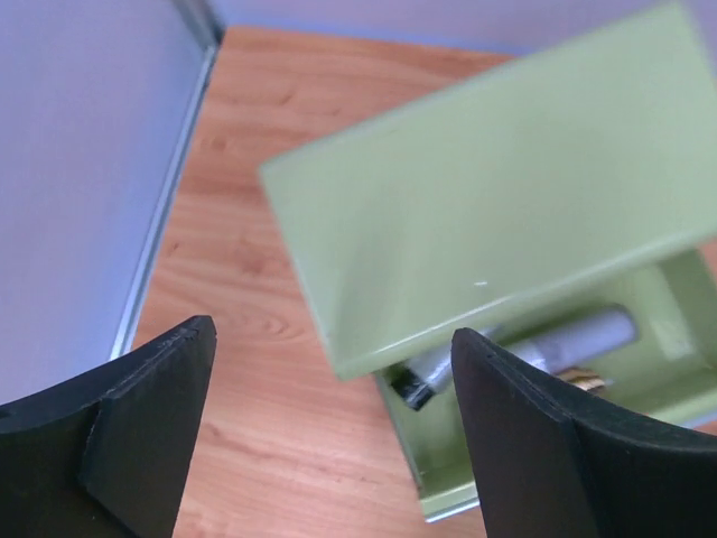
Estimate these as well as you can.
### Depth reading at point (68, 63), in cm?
~39.0 cm.

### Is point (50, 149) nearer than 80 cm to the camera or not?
Yes.

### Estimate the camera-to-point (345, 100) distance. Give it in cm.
~52.7 cm.

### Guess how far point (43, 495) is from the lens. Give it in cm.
~6.2 cm.

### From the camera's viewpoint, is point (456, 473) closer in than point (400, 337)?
No.

